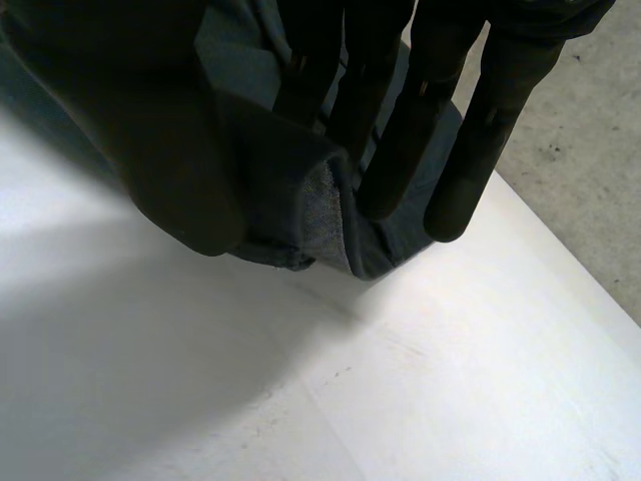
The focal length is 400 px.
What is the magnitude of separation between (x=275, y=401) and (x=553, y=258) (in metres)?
0.45

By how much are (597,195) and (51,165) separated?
0.61 metres

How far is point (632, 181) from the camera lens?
50.0cm

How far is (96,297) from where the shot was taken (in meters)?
0.12

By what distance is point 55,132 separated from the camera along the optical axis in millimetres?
146

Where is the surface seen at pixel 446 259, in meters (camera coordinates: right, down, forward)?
(0.091, 0.015, 0.278)

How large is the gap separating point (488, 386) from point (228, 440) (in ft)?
0.50

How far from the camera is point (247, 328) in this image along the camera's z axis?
0.461 ft

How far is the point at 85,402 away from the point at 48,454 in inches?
0.50

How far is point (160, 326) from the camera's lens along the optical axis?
0.12 meters

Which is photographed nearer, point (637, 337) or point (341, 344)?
point (341, 344)

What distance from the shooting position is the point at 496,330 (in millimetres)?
253

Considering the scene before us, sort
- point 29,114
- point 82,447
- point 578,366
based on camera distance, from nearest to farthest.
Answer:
point 82,447, point 29,114, point 578,366

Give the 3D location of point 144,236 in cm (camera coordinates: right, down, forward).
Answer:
(-6.1, 0.0, 14.0)

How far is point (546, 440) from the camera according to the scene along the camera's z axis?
20.9cm

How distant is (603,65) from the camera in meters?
0.49

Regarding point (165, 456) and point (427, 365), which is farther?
point (427, 365)
